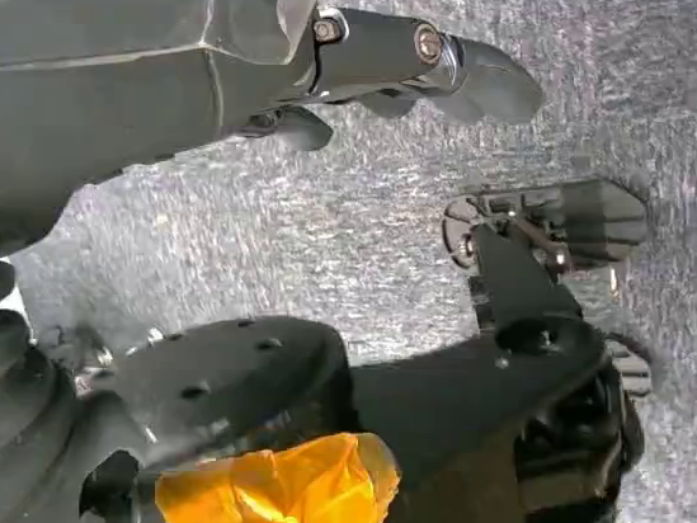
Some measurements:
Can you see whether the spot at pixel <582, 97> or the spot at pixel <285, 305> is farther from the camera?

the spot at pixel <285, 305>

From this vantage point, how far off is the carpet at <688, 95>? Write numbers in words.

fifty-two centimetres

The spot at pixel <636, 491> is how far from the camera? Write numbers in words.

seventy-one centimetres

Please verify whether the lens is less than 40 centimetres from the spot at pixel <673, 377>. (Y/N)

N

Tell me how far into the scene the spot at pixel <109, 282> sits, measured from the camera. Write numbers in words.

one hundred eighteen centimetres

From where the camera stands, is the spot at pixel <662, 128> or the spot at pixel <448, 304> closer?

the spot at pixel <662, 128>

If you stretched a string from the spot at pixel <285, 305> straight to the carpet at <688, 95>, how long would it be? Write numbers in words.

sixty-six centimetres

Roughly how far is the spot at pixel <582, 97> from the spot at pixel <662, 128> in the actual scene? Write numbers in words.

nine centimetres

